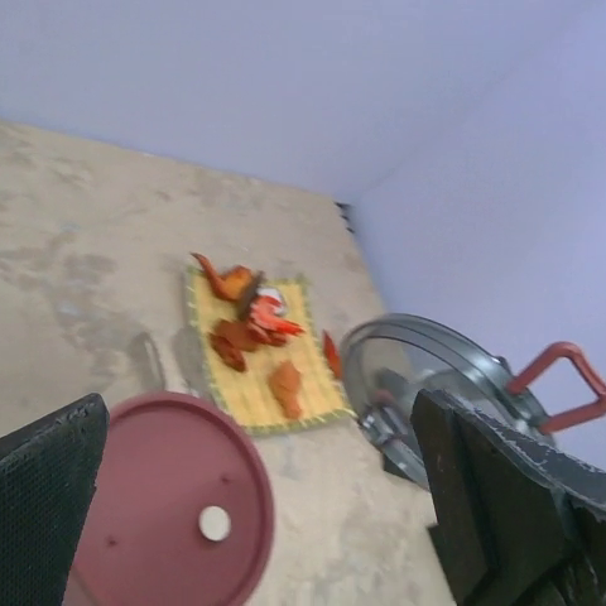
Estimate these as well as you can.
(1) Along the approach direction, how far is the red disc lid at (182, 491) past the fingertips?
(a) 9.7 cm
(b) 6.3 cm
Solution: (b)
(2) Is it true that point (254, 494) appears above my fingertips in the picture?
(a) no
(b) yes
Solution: (a)
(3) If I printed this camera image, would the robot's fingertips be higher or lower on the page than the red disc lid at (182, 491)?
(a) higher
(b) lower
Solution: (a)
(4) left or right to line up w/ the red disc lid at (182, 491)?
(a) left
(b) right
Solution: (a)
